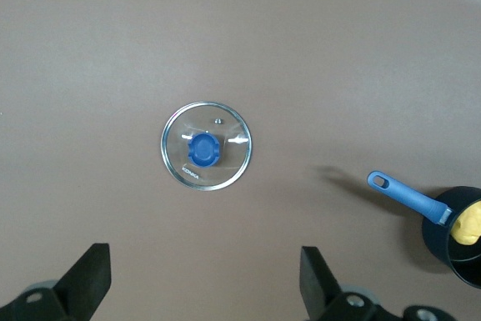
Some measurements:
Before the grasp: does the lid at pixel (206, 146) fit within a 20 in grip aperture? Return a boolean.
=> True
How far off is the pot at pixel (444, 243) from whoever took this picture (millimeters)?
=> Approximately 553 mm
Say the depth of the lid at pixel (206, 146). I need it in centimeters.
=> Approximately 56.9 cm
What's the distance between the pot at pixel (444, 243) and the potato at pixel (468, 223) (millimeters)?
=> Approximately 60 mm
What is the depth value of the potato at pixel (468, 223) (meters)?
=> Approximately 0.564 m
